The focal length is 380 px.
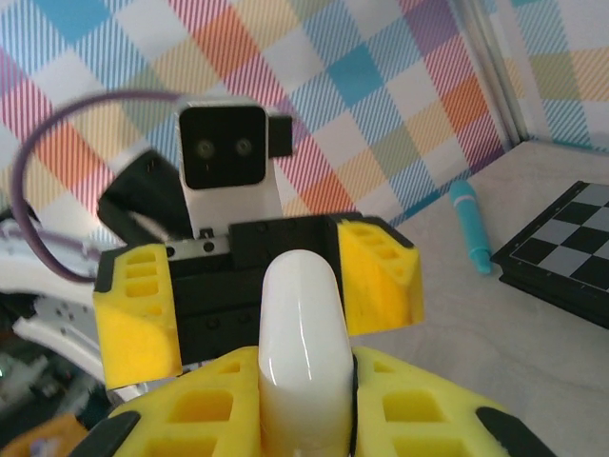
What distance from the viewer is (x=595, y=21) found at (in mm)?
526

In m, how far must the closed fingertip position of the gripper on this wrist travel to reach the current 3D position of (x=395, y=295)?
0.060

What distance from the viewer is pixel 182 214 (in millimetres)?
274

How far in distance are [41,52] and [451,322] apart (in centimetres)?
76.7

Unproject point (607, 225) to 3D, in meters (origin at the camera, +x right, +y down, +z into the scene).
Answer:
(0.371, -0.006, 0.446)

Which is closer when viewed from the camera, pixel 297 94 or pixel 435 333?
pixel 435 333

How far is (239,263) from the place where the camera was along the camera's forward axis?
18.9cm

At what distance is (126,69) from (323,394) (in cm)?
71.3

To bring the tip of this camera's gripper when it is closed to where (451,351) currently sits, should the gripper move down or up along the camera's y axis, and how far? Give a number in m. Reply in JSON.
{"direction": "down", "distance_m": 0.122}

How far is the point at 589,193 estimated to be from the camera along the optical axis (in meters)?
0.500

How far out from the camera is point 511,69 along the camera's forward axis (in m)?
0.727

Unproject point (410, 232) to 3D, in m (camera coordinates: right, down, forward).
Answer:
(0.218, 0.006, 0.736)

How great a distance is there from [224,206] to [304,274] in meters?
0.112

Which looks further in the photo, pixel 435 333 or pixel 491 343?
pixel 435 333

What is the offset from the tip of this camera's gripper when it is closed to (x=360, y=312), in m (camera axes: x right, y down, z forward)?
(0.024, 0.000, 0.065)

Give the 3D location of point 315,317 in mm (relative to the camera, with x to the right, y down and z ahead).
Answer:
(4, 20, 85)

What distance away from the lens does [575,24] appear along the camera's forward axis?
55.4 cm

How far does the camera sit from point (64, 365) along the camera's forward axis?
1292 mm

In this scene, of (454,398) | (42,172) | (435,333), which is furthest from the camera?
(42,172)

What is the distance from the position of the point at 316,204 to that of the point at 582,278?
484 mm

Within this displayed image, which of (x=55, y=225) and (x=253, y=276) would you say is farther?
(x=55, y=225)

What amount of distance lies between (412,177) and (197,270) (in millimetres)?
704

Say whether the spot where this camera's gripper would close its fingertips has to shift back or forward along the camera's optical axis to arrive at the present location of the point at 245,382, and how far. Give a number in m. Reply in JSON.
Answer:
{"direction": "back", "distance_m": 0.019}

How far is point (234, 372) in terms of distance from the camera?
0.260 feet

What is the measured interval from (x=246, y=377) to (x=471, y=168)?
0.871 m

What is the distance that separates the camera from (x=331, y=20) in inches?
26.44

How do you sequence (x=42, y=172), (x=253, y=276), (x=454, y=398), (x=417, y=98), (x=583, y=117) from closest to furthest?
(x=454, y=398) → (x=253, y=276) → (x=583, y=117) → (x=42, y=172) → (x=417, y=98)
